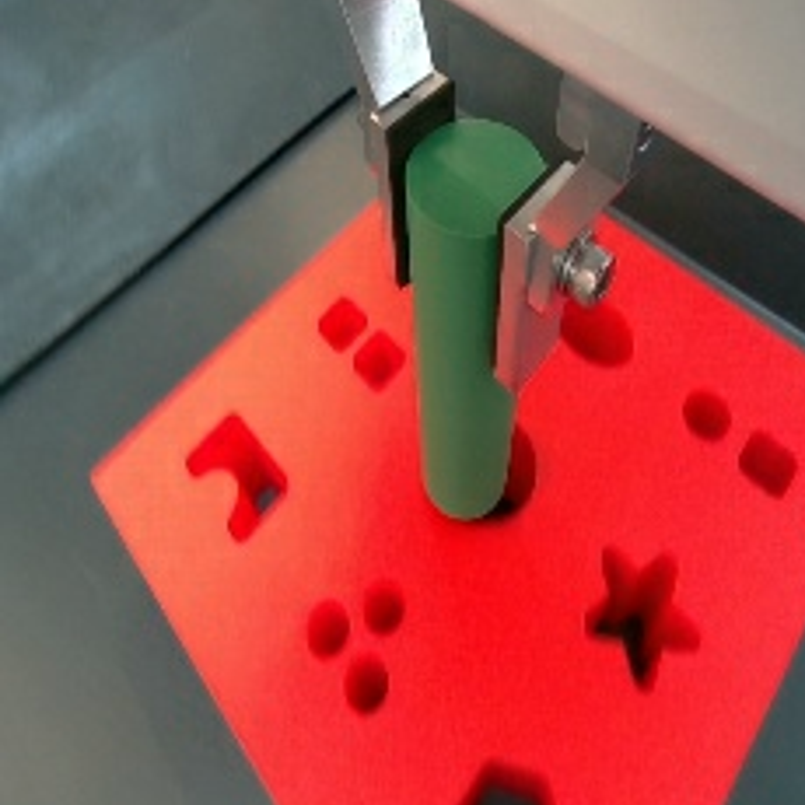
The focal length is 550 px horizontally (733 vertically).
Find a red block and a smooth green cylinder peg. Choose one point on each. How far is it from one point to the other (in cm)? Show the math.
Red block: pixel (610, 649), depth ≈ 17.9 cm
Smooth green cylinder peg: pixel (463, 180), depth ≈ 12.1 cm
Difference across the image ≈ 10.9 cm
Depth difference = 17.9 - 12.1 = 5.8 cm
Total distance = √(difference across the image² + depth difference²) = √(10.9² + 5.8²) = 12.3 cm
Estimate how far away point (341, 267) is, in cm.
26.1
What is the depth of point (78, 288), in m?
0.32
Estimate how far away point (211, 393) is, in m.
0.23
